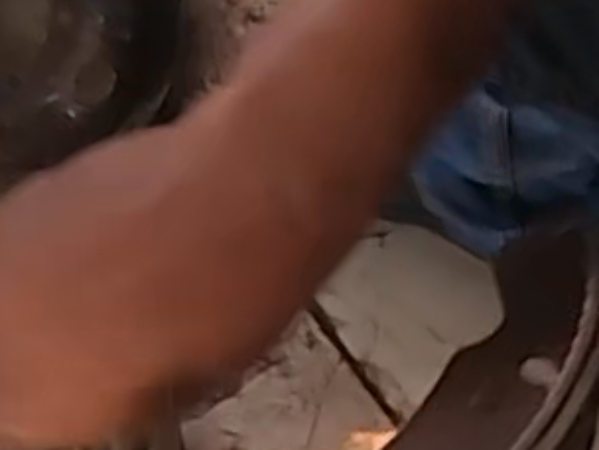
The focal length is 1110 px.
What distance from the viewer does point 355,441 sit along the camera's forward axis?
696 millimetres

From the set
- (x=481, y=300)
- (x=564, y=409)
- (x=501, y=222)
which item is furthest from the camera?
(x=481, y=300)

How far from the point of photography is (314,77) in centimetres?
27.6

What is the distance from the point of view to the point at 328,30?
0.276m

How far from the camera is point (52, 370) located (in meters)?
0.278

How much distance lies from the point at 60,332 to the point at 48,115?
1.654 ft

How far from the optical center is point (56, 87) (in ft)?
2.425

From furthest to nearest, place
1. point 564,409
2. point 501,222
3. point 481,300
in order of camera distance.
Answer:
point 481,300
point 501,222
point 564,409

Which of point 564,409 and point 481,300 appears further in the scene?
point 481,300

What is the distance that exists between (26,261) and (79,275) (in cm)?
1.6

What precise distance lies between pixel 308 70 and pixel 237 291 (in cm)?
5.8

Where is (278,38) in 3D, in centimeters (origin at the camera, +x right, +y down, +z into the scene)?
(-0.5, -4.8, 28.1)

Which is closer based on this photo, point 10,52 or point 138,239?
point 138,239

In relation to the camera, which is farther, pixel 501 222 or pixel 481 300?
pixel 481 300

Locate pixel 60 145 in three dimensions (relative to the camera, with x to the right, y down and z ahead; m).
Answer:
(-0.168, -0.056, 0.768)

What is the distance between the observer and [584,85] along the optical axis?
38.3cm

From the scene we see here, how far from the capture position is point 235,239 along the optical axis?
276 mm

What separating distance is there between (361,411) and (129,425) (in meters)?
0.434

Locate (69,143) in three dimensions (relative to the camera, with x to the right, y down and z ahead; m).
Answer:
(-0.161, -0.057, 0.767)

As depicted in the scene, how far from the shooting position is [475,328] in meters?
0.725

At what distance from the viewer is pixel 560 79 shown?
38.2cm

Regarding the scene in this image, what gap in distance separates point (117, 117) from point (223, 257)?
503 millimetres

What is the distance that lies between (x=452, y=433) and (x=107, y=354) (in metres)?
0.088
